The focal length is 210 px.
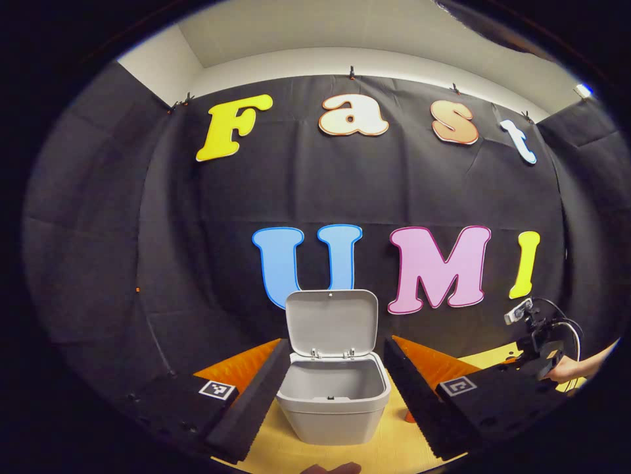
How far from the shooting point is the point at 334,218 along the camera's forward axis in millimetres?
628

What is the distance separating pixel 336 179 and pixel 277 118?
1.160 ft

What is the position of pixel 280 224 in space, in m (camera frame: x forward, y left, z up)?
(0.641, 0.109, 0.043)

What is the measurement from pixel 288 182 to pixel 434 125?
0.572 m

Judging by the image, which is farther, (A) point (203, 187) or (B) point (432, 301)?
(A) point (203, 187)

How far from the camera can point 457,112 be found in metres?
0.542

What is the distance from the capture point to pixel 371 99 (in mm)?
614

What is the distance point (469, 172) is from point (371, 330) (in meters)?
0.643

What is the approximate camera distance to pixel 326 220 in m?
0.630

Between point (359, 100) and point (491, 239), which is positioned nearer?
point (491, 239)

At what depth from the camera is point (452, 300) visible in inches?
21.83

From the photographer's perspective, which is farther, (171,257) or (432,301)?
(171,257)

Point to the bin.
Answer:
(333, 397)

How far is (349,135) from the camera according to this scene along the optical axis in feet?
2.058

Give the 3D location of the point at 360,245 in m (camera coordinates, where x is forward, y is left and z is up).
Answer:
(0.619, -0.135, -0.030)

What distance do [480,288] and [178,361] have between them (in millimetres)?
1160

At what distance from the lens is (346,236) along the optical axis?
61.7 centimetres

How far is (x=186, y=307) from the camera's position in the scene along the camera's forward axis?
644 millimetres
